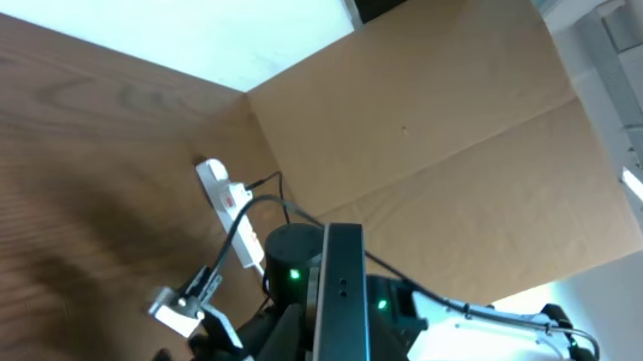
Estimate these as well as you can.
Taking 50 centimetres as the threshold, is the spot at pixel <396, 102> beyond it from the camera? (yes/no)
Yes
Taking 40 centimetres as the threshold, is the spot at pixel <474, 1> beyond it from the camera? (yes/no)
Yes
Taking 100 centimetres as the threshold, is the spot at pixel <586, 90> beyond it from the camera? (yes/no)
Yes
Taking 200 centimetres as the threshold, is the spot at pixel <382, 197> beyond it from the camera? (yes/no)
No
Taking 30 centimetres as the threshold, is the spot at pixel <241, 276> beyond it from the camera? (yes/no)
Yes
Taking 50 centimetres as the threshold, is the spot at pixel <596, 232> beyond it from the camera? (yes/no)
Yes
